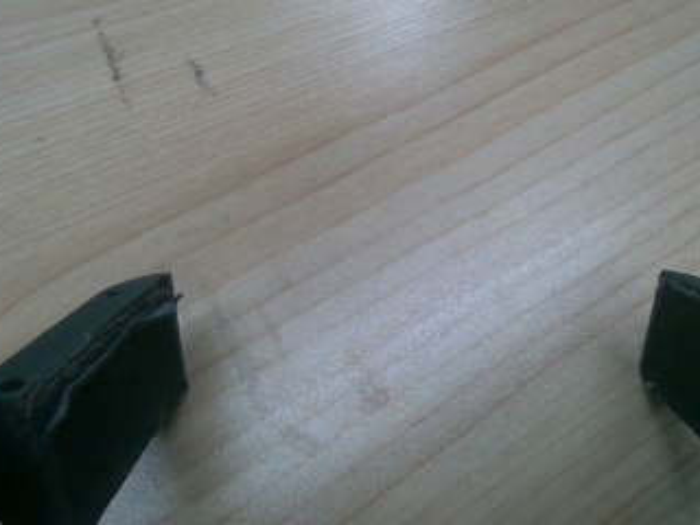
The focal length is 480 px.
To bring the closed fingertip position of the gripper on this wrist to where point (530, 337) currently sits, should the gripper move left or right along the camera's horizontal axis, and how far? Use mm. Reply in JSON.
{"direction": "right", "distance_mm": 26}

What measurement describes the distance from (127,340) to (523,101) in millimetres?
114

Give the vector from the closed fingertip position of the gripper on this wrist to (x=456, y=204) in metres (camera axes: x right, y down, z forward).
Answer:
(0.013, -0.022, 0.002)

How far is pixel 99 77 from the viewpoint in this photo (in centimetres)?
13.7

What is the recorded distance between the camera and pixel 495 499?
0.285 feet

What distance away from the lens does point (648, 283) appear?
10.5 centimetres

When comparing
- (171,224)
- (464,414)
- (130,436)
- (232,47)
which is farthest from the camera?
(232,47)

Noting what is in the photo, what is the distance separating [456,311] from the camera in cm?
10.3

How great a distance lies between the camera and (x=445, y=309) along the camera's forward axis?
0.103m

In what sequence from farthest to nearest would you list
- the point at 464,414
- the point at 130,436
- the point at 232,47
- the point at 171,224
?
the point at 232,47
the point at 171,224
the point at 464,414
the point at 130,436

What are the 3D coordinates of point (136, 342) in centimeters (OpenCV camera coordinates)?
(-3.3, 1.2, 7.3)

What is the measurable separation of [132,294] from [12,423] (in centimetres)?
2.6

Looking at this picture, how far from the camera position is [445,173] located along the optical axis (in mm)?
119

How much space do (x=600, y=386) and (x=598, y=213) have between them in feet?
0.139

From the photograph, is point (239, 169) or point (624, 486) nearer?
point (624, 486)

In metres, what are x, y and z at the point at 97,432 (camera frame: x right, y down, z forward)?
(-0.034, 0.023, 0.065)

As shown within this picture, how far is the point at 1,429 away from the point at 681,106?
16.3 cm

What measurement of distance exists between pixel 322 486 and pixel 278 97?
99 millimetres

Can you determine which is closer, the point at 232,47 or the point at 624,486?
the point at 624,486

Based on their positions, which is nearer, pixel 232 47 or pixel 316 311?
pixel 316 311

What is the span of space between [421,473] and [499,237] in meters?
0.055

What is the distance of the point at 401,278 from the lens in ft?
0.351

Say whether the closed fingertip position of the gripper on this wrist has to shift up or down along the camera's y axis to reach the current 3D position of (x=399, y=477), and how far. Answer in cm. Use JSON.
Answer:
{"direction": "down", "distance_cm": 3.3}

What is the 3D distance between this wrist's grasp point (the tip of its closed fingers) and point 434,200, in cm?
2.4

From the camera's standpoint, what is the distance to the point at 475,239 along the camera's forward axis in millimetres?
111

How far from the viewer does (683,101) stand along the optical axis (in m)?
0.128

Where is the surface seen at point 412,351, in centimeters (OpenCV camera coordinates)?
(1.3, 1.9, 10.0)
